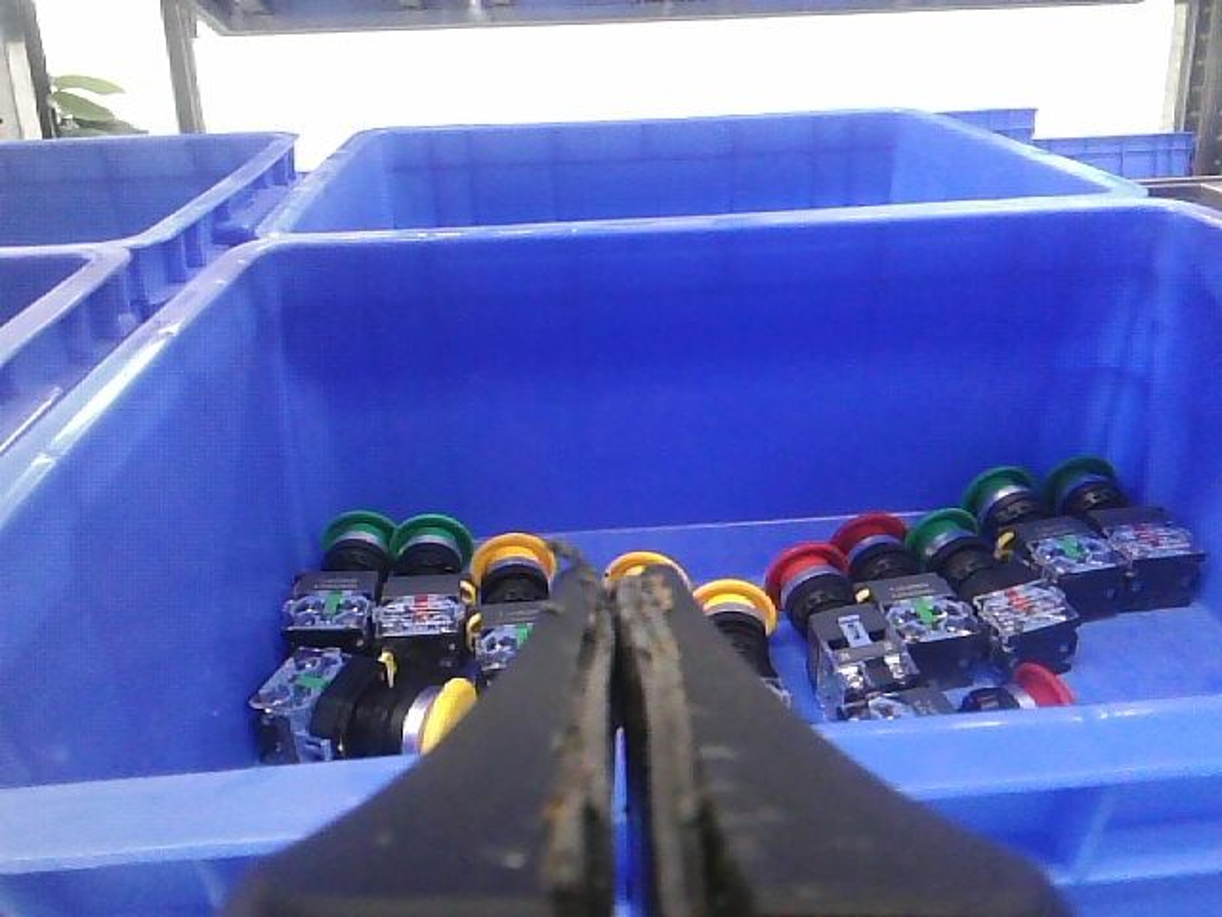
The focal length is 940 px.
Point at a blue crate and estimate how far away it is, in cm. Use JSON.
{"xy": [829, 161], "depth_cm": 68.9}
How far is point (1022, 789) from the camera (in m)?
0.16
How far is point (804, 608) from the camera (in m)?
0.38
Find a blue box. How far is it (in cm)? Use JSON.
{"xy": [125, 205], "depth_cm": 67.0}
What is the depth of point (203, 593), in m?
0.31
